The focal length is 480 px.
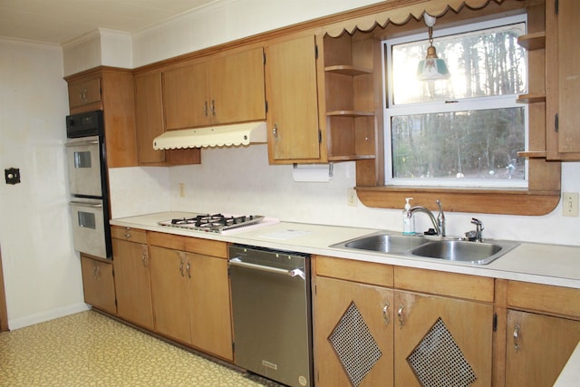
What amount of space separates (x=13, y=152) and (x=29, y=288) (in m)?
1.21

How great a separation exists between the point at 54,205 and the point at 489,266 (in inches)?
151

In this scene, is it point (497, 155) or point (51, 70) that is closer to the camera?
point (497, 155)

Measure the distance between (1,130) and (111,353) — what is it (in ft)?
6.98

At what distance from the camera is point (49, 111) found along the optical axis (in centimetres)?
432

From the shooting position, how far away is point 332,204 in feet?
10.6

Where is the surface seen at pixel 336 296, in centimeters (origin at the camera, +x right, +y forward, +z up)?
(25, 252, -55)

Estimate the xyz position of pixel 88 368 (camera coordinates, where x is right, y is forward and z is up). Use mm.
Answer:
(-1400, 3311, -1214)

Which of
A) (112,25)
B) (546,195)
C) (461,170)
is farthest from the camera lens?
(112,25)

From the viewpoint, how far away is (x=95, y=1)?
3.20 metres

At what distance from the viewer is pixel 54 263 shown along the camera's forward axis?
173 inches

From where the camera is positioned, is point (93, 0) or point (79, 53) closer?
point (93, 0)

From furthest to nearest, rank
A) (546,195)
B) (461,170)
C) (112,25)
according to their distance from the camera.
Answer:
1. (112,25)
2. (461,170)
3. (546,195)

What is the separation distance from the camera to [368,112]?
298 centimetres

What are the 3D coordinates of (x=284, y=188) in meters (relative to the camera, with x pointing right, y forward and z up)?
(-0.04, 3.53, 0.03)

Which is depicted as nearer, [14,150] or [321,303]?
[321,303]

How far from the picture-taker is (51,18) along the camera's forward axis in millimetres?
3547

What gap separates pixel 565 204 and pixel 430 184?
0.76 m

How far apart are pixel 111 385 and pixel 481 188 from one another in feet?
8.46

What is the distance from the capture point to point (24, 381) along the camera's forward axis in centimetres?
318

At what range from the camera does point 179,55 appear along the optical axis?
3664mm

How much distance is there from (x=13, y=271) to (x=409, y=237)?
343cm

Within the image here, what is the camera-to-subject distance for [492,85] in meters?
2.64
